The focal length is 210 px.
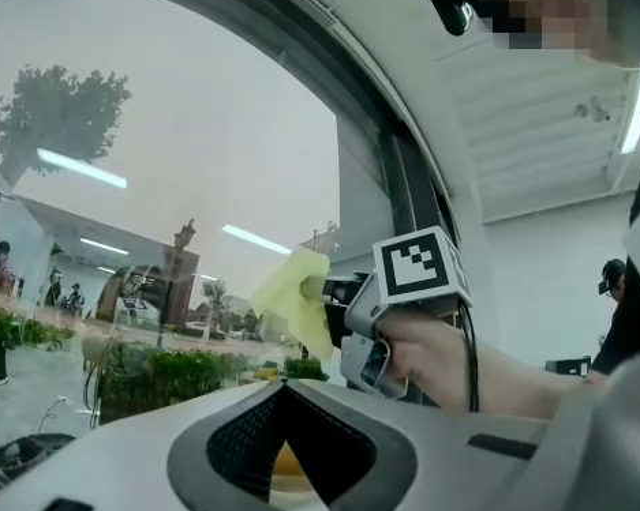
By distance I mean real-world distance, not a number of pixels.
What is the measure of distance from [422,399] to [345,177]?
99.3 centimetres

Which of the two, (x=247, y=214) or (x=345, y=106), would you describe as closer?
(x=247, y=214)

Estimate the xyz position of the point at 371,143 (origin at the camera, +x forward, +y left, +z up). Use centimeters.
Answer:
(127.0, -34.6, 71.5)

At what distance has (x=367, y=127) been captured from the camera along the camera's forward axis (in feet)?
4.19

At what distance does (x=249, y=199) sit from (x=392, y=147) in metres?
1.09

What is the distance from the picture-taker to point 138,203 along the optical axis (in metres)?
0.33

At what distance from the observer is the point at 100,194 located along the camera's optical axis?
10.84 inches

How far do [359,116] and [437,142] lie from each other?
592mm

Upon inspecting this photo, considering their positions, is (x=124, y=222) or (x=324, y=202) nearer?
(x=124, y=222)

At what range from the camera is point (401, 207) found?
106.8cm

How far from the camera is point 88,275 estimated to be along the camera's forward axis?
0.776ft

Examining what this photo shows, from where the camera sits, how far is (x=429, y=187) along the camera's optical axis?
3.348 feet

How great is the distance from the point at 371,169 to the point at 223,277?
1.04 metres

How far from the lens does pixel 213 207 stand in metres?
0.47

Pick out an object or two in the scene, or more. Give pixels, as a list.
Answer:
- cloth (298, 296)

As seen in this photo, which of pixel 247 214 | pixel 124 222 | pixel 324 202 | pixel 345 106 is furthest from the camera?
pixel 345 106

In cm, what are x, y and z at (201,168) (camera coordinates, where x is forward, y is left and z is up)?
(45.7, 29.4, 23.4)

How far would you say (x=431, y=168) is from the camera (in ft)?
3.34
